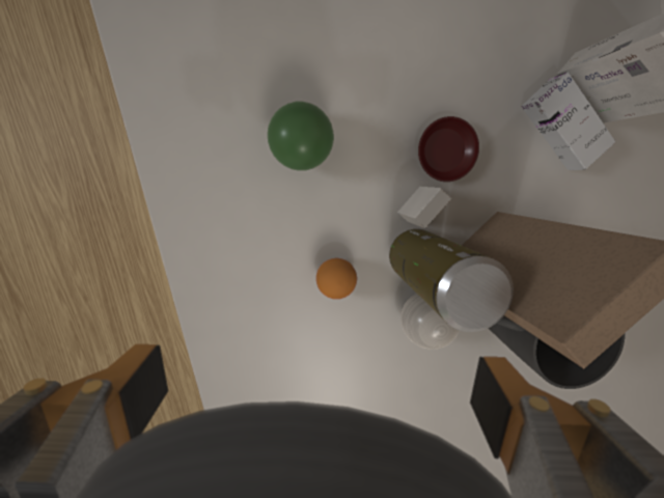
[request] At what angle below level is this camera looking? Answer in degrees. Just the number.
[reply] 77
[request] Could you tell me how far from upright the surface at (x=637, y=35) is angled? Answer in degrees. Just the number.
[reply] 1
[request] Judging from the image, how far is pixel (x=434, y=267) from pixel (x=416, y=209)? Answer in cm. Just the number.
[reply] 7.9
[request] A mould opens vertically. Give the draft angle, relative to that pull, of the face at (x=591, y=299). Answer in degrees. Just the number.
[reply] 0
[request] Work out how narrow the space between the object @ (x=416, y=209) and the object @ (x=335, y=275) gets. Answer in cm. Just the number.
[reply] 6.8
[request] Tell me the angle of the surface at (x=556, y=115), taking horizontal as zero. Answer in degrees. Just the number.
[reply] 1
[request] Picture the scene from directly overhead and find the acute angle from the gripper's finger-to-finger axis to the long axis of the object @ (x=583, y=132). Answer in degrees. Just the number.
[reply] 45
